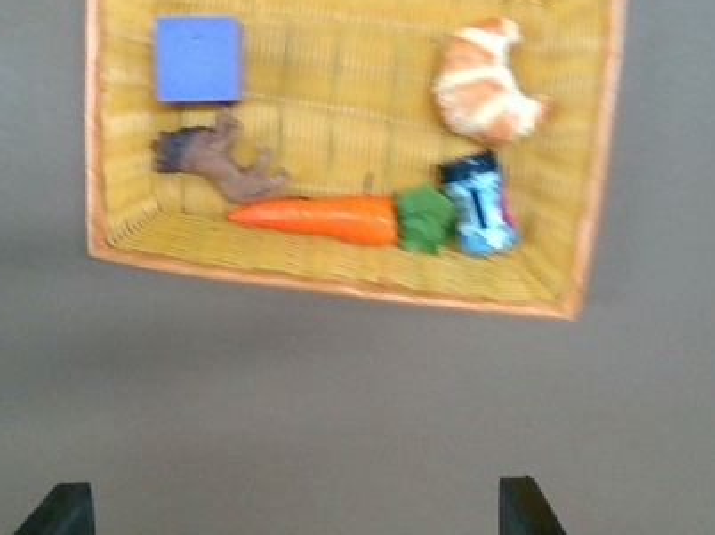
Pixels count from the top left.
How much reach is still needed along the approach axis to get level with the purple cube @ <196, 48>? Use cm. 37.2 cm.
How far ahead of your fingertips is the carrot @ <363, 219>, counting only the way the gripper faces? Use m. 0.405 m.
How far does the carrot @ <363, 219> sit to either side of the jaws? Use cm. 2.9 cm to the right.
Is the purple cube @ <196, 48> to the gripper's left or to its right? Left.
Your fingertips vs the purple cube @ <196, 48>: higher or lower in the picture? Lower.
